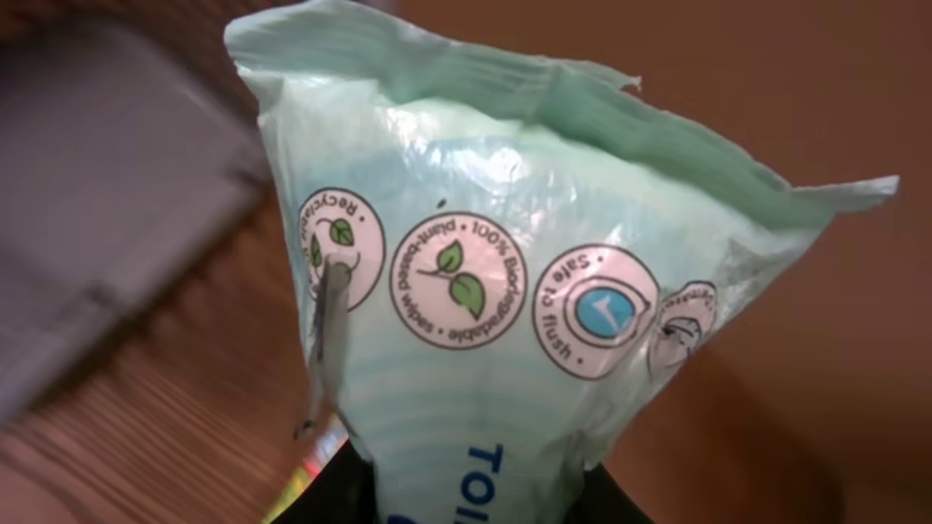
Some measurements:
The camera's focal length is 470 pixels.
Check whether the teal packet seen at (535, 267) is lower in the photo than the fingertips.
No
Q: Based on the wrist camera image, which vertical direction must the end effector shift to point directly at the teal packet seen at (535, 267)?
Up
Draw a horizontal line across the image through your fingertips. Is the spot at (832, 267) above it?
Yes
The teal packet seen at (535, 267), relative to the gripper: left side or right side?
Right
